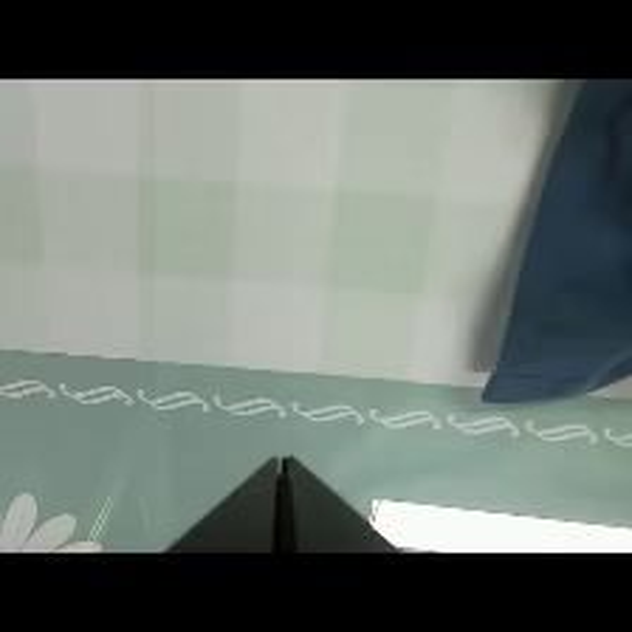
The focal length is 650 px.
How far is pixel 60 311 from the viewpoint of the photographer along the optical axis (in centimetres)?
29.7

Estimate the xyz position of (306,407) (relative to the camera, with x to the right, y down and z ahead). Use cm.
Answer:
(1.5, 2.8, 31.4)

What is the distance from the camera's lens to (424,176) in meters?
0.269

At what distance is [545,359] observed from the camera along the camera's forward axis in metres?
0.296

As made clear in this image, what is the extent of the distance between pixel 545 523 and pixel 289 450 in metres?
0.137

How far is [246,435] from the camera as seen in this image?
1.055 ft

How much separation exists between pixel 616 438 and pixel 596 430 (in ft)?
0.034

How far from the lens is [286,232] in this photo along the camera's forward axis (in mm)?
281

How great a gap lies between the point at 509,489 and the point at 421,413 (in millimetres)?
63

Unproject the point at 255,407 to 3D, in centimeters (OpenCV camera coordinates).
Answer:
(-0.9, 2.8, 31.5)

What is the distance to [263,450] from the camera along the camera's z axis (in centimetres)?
32.4

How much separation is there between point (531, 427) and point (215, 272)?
168 mm

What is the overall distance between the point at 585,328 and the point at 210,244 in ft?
0.560

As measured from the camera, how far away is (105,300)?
0.967ft

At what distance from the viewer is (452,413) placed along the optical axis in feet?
1.023

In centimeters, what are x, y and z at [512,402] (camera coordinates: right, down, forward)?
(11.3, 2.4, 30.8)

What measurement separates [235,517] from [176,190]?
0.555 ft

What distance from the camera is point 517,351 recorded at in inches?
11.69
